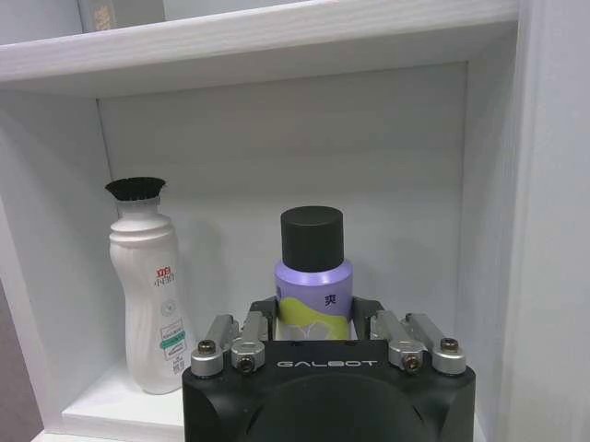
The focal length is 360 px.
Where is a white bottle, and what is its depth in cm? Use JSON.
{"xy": [147, 308], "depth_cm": 23.2}
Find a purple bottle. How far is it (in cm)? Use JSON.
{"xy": [313, 276], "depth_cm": 18.2}
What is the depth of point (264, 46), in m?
0.158
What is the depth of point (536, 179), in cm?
11.9
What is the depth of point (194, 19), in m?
0.163
